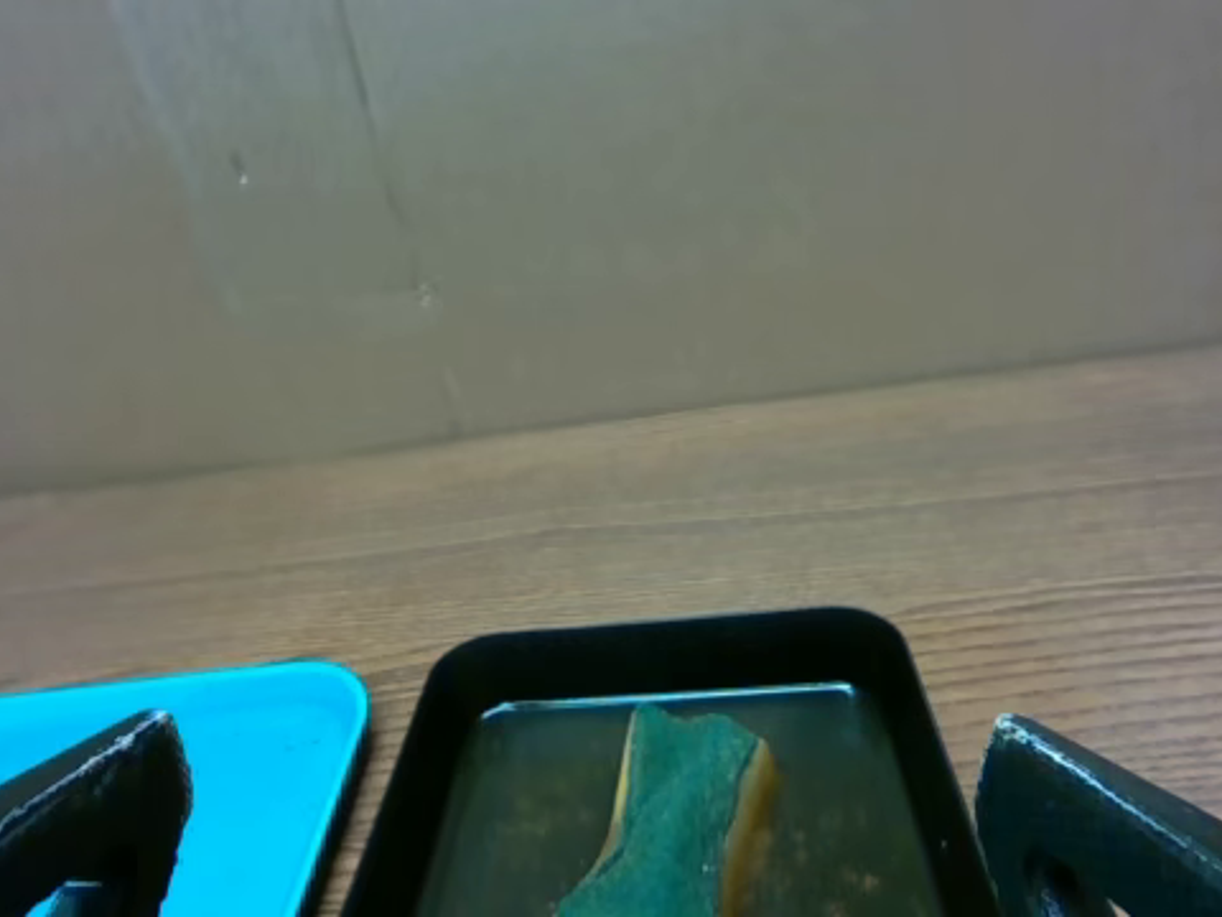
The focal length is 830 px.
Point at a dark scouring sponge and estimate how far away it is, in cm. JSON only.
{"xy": [673, 867], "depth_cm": 25.4}
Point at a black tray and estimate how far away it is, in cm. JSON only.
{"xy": [492, 818], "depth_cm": 31.2}
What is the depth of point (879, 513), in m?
0.459
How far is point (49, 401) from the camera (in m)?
0.676
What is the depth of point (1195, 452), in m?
0.457
